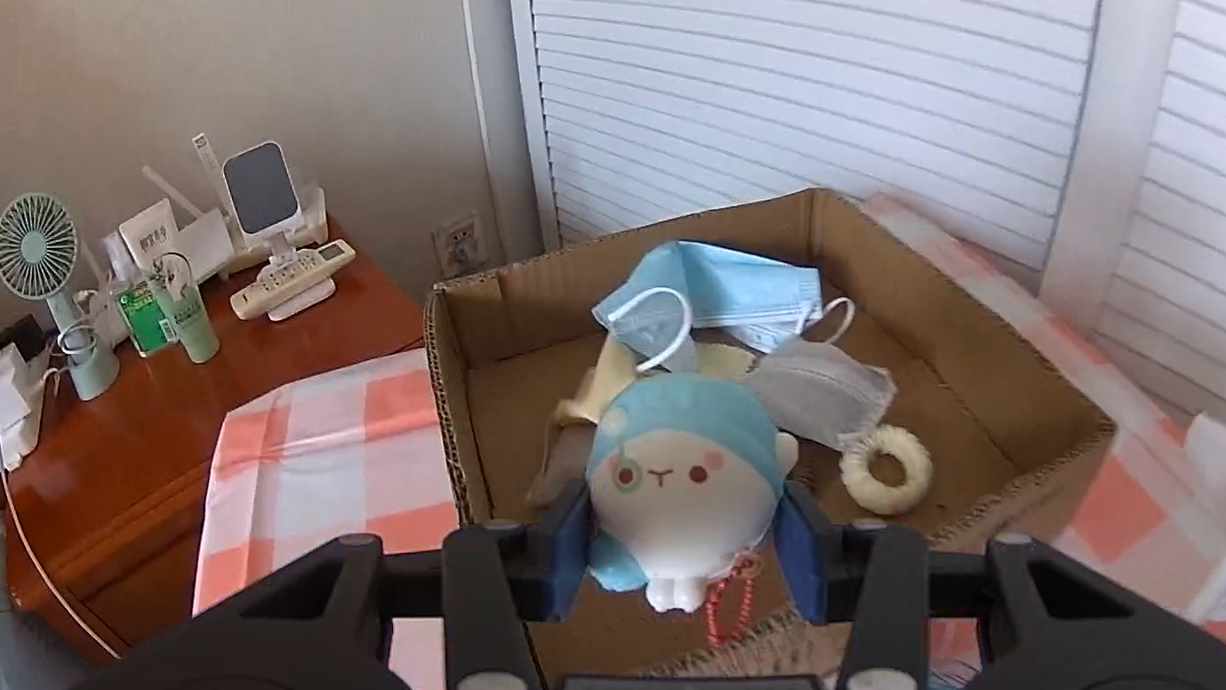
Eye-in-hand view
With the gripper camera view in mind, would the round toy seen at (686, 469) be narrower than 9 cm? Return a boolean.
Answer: True
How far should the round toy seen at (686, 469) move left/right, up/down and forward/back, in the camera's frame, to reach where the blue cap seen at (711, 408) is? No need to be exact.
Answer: Right by 1 cm / up by 1 cm / forward by 1 cm
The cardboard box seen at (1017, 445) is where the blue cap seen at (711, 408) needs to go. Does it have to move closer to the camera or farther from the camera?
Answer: Farther
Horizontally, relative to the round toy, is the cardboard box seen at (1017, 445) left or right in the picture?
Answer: Right
